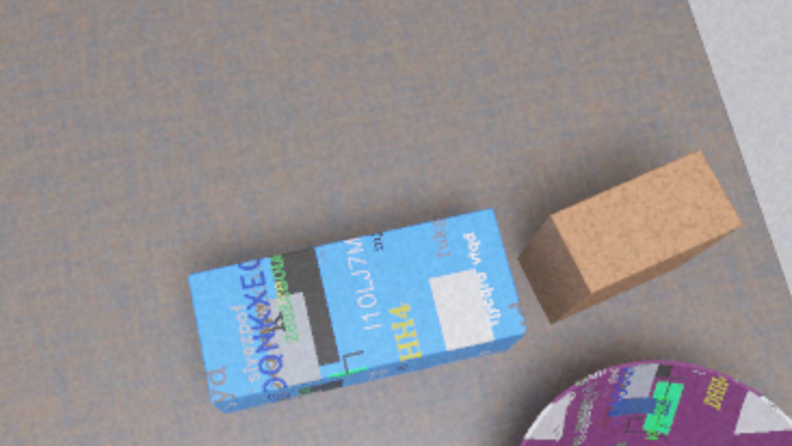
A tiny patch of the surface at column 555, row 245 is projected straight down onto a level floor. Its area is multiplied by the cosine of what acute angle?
About 89 degrees.
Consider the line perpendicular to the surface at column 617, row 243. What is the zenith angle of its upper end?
About 0 degrees.
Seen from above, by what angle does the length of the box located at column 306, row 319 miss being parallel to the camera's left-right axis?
About 14 degrees.
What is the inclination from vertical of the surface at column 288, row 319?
About 90 degrees.
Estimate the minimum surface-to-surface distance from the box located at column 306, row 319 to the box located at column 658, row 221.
About 23mm.
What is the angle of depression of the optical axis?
About 76 degrees.
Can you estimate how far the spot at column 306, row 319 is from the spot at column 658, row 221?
About 208mm.
